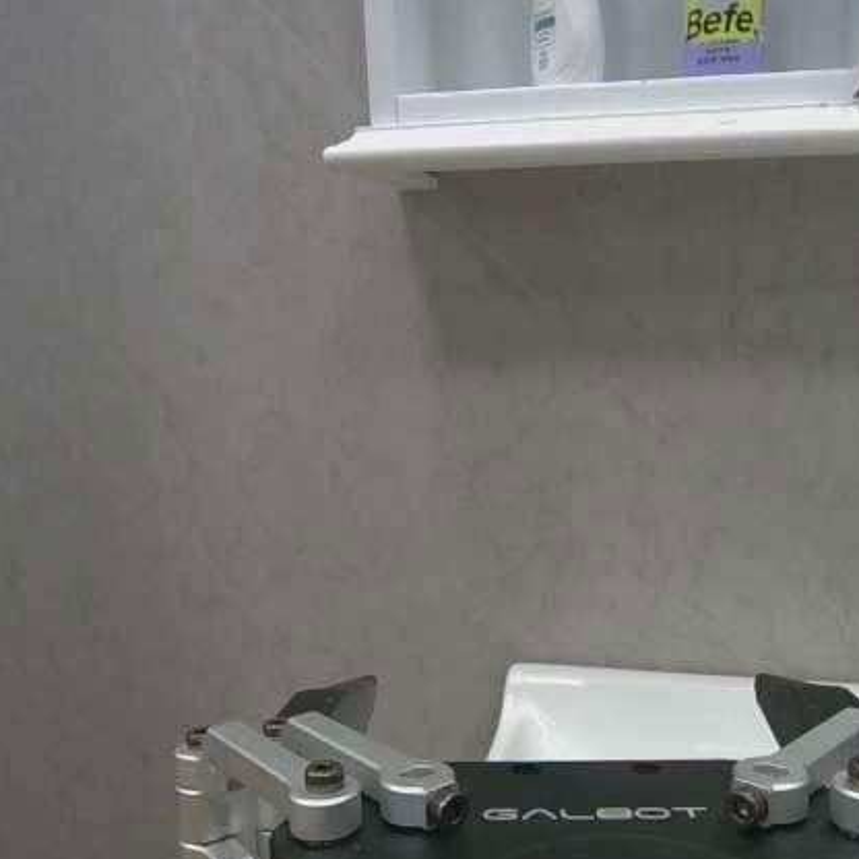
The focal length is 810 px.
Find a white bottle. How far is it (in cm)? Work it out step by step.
Pixel: (566, 27)
Edge pixels: (531, 41), (603, 41)
Apparent size = 603 - 531 = 72 px
True size ≈ 4.2 cm
Depth = focal length · true size / apparent size = 810 · 4.2 / 72 = 47.2 cm
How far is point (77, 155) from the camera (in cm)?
61.0
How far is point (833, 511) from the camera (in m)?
0.579
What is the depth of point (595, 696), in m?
0.621
